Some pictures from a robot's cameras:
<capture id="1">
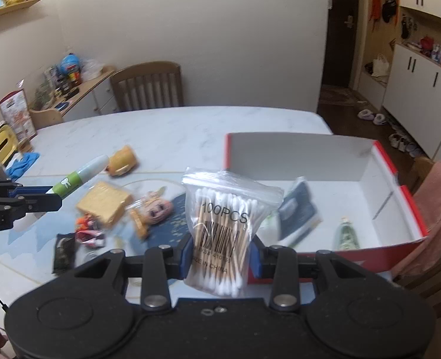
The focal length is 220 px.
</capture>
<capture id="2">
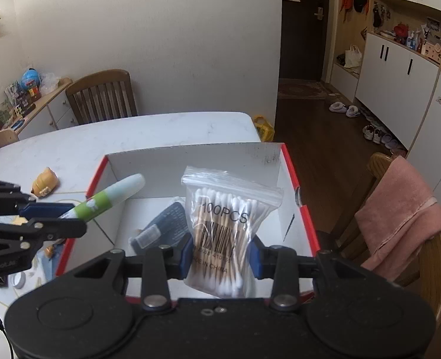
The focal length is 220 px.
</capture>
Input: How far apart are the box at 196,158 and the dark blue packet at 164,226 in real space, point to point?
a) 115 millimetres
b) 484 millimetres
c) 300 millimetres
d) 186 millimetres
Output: a)
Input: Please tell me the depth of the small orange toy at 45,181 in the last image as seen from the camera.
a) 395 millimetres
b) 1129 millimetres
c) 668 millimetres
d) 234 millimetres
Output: a)
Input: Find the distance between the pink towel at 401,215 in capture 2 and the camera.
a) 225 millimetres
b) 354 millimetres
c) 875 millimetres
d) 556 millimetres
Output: b)
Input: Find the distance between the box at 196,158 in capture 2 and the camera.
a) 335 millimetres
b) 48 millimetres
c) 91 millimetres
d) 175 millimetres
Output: a)
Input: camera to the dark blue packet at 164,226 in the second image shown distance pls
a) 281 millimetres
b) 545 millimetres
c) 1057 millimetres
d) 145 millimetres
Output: a)
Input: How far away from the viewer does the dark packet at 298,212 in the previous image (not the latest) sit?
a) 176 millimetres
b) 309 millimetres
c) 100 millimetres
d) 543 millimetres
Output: b)
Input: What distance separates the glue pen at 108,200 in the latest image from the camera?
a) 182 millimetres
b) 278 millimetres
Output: a)
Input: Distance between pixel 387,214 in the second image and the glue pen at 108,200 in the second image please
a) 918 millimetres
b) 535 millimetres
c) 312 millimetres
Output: b)
